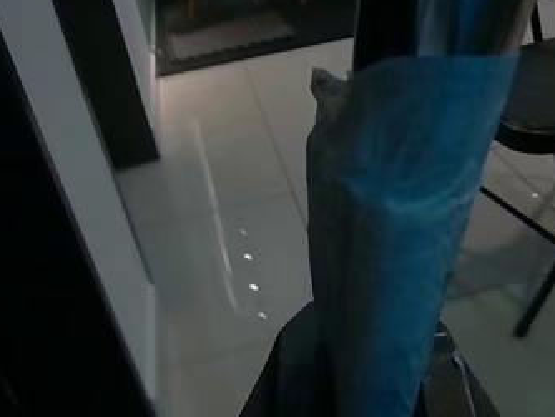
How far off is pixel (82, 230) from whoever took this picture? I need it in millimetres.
It's about 932 mm away.

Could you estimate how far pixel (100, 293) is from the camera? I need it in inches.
Maybe 36.6 in.

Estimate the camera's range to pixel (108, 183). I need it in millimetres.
Roughly 1191 mm from the viewpoint.

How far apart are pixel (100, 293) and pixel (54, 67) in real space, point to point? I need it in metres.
Around 0.342 m.

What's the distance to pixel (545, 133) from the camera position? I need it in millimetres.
Pixel (545, 133) sits about 1042 mm away.

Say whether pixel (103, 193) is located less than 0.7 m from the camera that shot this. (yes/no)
No.

